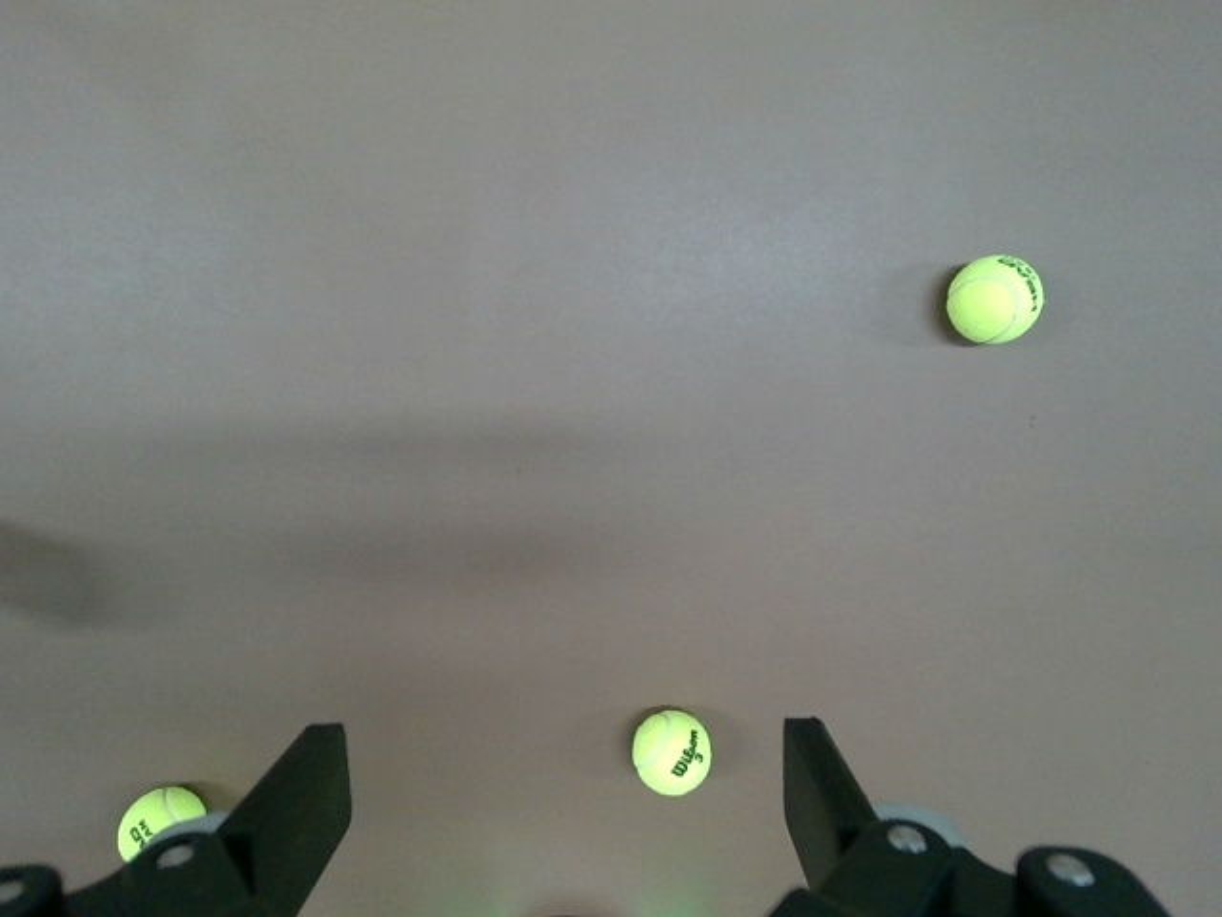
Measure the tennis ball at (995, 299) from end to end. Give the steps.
True size ≈ 6.6 cm
Endpoints: (995, 255), (995, 342)
Size in the image = 342 − 255 = 87 px
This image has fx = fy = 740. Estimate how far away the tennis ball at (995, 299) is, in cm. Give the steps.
Distance from the camera = focal length × true size / size in the image = 740 × 6.6 / 87 = 56.1 cm
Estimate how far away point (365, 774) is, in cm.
69.0
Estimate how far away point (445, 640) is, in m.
0.663
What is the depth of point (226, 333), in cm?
61.5
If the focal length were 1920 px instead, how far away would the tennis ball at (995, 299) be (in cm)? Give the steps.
Distance from the camera = focal length × true size / size in the image = 1920 × 6.6 / 87 = 145.7 cm
